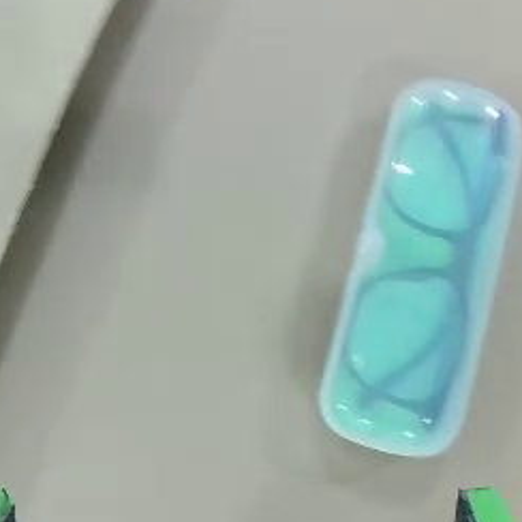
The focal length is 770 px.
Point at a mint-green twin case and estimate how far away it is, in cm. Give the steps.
Position in the image: (405, 356)
Opposite edges: (356, 251), (495, 285)
Size in the image = √((495 − 356)² + (285 − 251)²) = 143 px
Real size ≈ 6.1 cm
Depth = focal length × real size / size in the image = 770 × 6.1 / 143 = 32.8 cm
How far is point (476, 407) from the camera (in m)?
0.332
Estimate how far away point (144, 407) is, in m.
0.321
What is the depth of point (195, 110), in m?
0.334
